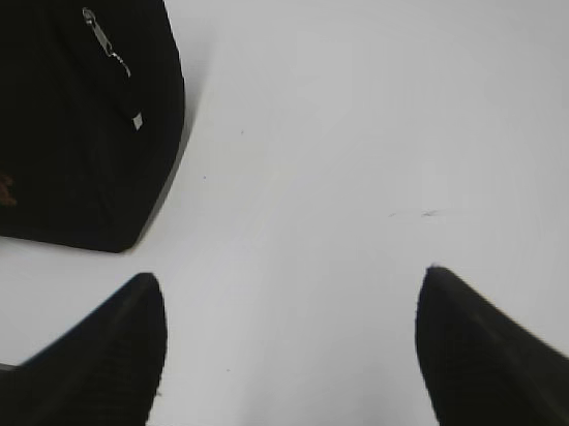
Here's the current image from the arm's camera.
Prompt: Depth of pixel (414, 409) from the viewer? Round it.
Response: That's 0.34 m.

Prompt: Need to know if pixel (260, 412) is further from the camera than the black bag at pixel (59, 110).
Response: Yes.

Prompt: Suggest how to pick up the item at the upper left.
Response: Pinch an edge and lift gently.

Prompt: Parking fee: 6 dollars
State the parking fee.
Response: The parking fee is 6 dollars.

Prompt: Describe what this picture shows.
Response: A mostly bare white surface with a dark, fabric-like object that has a light zipper pull or cord at the upper left, and two dark gripper fingers at the bottom.

